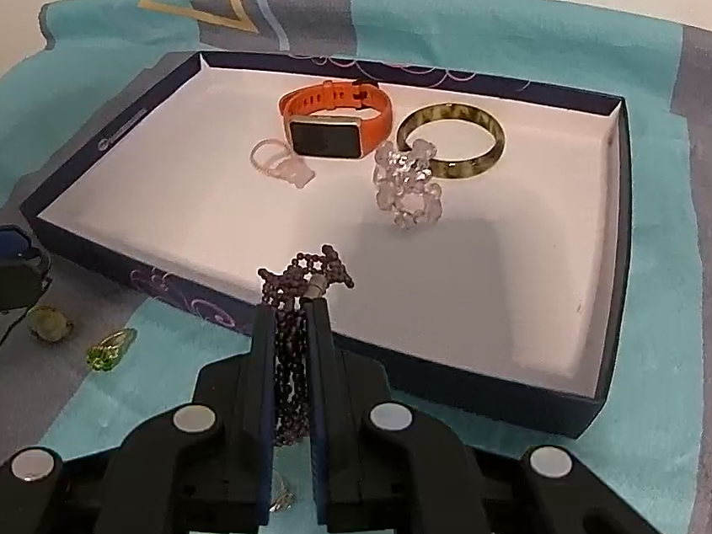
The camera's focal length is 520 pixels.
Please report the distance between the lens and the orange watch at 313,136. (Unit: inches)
The camera is 11.4 in from the orange watch at 313,136.
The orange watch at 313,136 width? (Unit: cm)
The orange watch at 313,136: about 6.2 cm.
